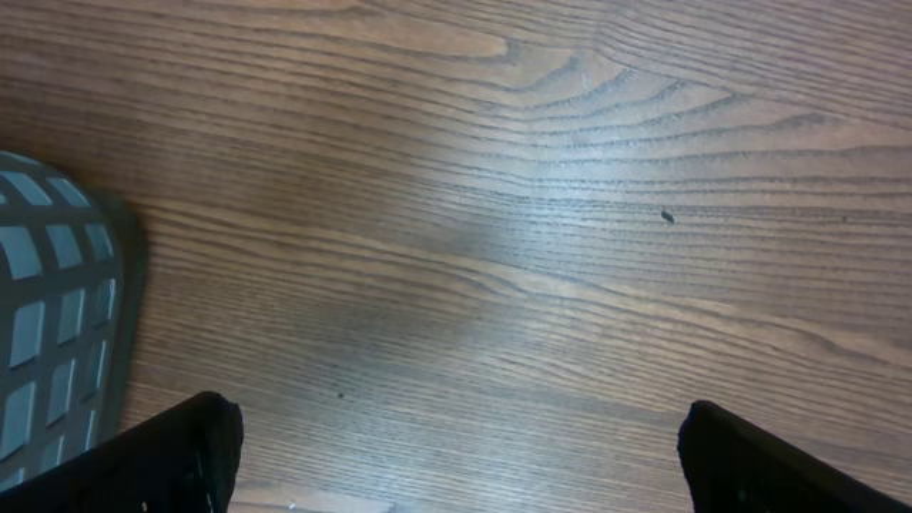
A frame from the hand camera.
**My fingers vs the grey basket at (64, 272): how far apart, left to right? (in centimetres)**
Left: 15.5 centimetres.

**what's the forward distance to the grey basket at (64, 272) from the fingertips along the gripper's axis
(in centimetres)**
8.9 centimetres.

